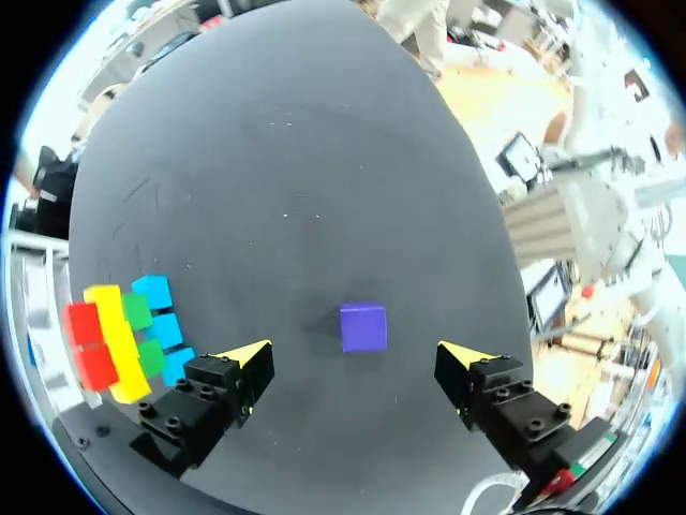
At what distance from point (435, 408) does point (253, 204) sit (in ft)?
0.813

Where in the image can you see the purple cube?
(364, 327)

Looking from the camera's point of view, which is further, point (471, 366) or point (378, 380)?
point (378, 380)

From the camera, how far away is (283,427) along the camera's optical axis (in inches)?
6.39

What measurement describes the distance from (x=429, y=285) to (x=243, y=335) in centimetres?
16.1

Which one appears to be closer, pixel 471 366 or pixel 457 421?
pixel 471 366

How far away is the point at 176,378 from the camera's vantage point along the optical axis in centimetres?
13.1

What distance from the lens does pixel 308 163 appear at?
7.08 inches

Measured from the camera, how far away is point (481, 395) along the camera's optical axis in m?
0.059

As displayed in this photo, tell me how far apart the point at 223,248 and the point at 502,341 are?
0.898 feet

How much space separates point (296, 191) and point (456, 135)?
0.169m

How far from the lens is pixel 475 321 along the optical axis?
17.8cm

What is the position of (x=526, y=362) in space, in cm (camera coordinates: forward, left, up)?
(17.8, -19.3, -11.1)

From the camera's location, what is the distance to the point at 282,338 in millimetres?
169

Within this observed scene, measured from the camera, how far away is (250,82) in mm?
183

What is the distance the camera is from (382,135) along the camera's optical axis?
0.605 ft

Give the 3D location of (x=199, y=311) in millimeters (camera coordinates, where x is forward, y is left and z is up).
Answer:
(167, 139, -45)
